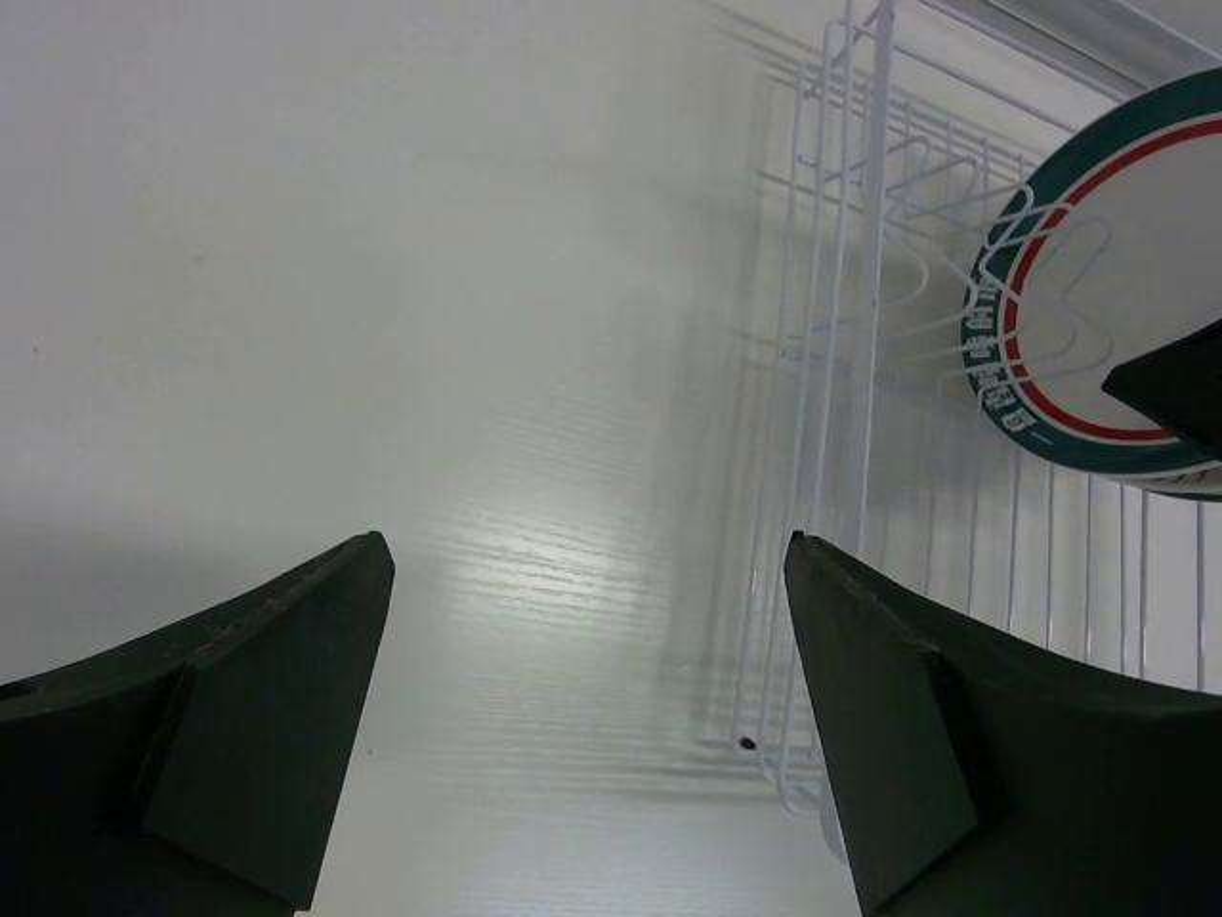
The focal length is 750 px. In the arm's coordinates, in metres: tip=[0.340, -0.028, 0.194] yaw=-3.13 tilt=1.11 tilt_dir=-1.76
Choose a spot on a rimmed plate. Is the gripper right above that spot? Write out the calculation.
Rimmed plate: pixel (1127, 251)
Where the gripper would land: (442, 586)
Gap right in the image ≈ 0.294 m
Gap up in the image ≈ 0.153 m
Image right, in the arm's axes = (cos(yaw), sin(yaw)) = (cos(-3.13), sin(-3.13)) = (-1.000, -0.012)
Image up, in the arm's axes = (-sin(yaw), cos(yaw)) = (0.012, -1.000)
Move = gap right · image right + gap up · image up = 0.294 · (-1.000, -0.012) + 0.153 · (0.012, -1.000) = (-0.292, -0.157) m
Goal = tip + move = (0.340, -0.028) + (-0.292, -0.157) = (0.048, -0.185) m
Length of the move = √((-0.292)² + (-0.157)²) = 0.332 m
Lined up (within 0.02 m)? 0.332 ≥ 0.02, so no
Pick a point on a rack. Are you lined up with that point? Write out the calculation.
Rack: pixel (869, 383)
Where the gripper would land: (442, 586)
Gap right in the image ≈ 0.228 m
Gap up in the image ≈ 0.112 m
Image right, in the arm's axes = (cos(yaw), sin(yaw)) = (cos(-3.13), sin(-3.13)) = (-1.000, -0.012)
Image up, in the arm's axes = (-sin(yaw), cos(yaw)) = (0.012, -1.000)
Move = gap right · image right + gap up · image up = 0.228 · (-1.000, -0.012) + 0.112 · (0.012, -1.000) = (-0.227, -0.115) m
Goal = tip + move = (0.340, -0.028) + (-0.227, -0.115) = (0.113, -0.143) m
Length of the move = √((-0.227)² + (-0.115)²) = 0.254 m
Lined up (within 0.02 m)? 0.254 ≥ 0.02, so no
